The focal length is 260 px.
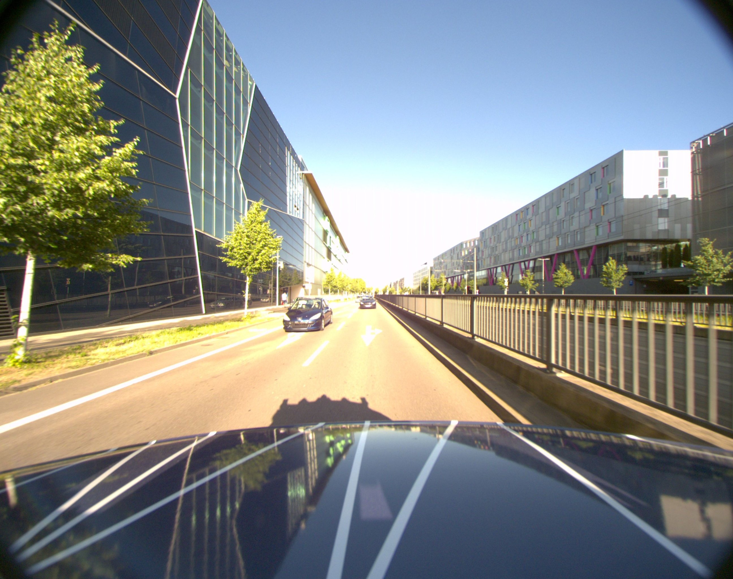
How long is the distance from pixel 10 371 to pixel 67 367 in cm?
82

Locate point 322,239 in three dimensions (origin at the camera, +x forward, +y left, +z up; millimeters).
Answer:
(61593, 10962, 12644)

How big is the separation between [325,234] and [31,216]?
200ft

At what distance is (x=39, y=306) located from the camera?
359 inches

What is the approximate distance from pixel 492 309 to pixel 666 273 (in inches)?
2381

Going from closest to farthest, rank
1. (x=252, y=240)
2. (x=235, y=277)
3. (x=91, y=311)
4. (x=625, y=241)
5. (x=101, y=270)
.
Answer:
(x=101, y=270)
(x=91, y=311)
(x=252, y=240)
(x=235, y=277)
(x=625, y=241)

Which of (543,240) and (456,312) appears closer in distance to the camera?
(456,312)

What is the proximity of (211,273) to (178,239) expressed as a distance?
3746mm

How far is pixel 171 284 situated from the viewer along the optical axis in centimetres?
1512

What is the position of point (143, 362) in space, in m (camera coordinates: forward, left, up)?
(7.15, 6.23, -1.93)

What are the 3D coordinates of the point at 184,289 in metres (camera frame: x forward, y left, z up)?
(16.21, 11.55, 0.18)

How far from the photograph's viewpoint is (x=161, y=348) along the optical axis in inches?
328

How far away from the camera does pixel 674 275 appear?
39.6 metres

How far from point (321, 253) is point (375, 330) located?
5136 cm

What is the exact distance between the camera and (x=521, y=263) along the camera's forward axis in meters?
79.3

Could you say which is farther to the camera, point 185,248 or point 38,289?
point 185,248

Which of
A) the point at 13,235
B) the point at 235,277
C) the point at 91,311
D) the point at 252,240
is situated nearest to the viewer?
the point at 13,235

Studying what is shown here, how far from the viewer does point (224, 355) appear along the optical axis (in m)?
7.75

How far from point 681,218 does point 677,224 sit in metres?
1.45

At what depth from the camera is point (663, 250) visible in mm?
44004

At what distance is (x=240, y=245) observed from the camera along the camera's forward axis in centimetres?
1478

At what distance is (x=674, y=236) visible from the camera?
4692 cm

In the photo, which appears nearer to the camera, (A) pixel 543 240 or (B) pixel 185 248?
(B) pixel 185 248
